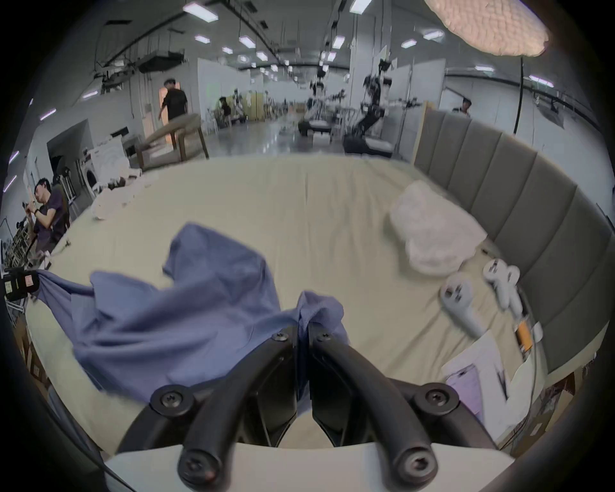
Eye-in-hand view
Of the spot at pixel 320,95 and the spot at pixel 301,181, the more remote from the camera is the spot at pixel 320,95.
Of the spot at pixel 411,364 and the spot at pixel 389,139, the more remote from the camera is the spot at pixel 389,139.
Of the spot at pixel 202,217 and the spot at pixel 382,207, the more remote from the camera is the spot at pixel 382,207.
